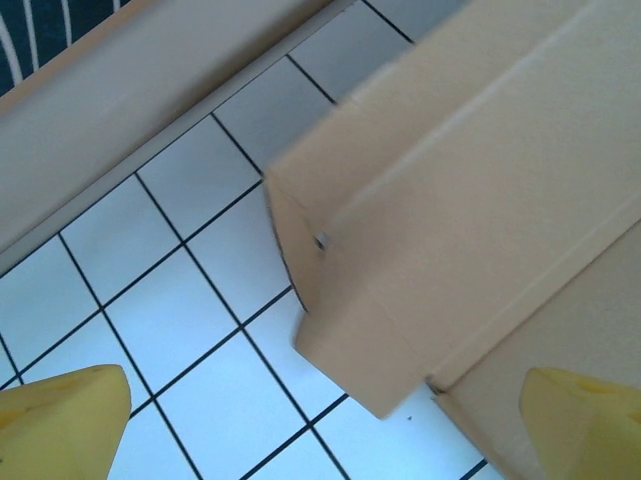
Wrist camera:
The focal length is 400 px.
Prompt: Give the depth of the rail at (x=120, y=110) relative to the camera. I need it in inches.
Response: The depth is 15.0in.

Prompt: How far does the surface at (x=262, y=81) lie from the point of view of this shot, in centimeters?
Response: Estimated at 40.9cm.

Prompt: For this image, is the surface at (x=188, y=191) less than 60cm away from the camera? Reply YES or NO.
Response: YES

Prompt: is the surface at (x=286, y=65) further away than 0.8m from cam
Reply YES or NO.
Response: NO

